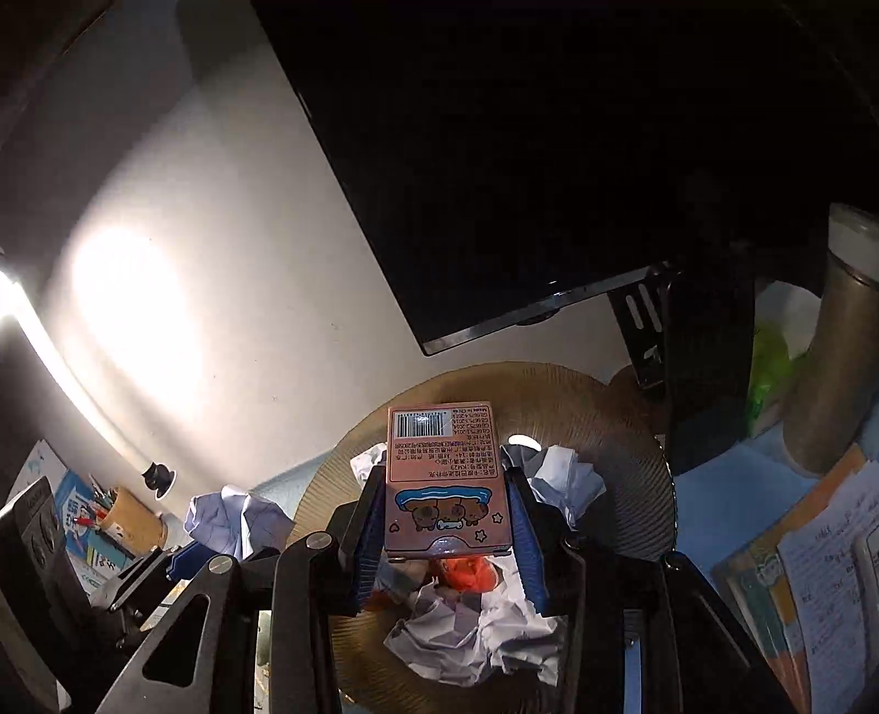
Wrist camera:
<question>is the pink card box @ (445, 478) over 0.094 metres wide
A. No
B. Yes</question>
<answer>A. No</answer>
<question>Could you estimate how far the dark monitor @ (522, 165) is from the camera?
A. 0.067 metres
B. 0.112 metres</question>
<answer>B. 0.112 metres</answer>
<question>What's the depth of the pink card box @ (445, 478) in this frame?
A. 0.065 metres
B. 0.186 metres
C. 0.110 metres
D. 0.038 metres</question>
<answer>C. 0.110 metres</answer>
